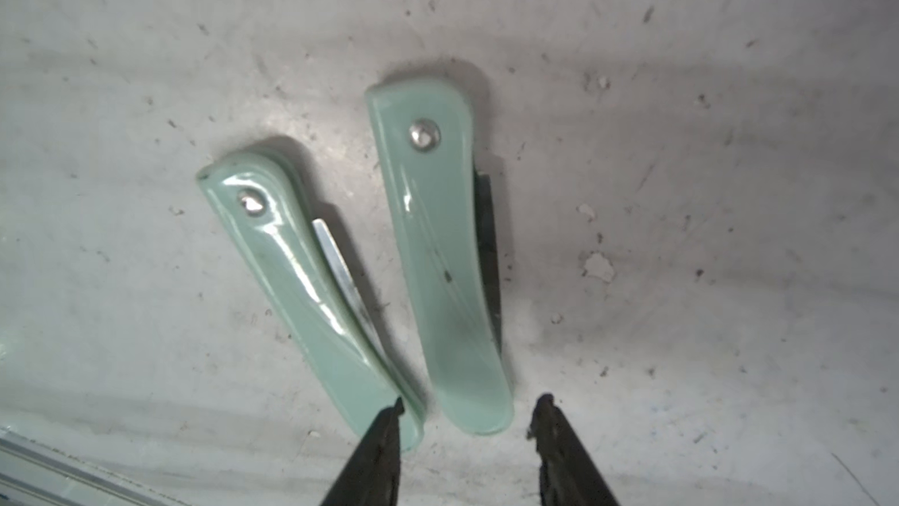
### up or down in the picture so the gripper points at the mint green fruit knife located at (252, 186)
Up

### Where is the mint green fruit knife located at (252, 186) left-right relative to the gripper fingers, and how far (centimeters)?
Left 5.2 cm

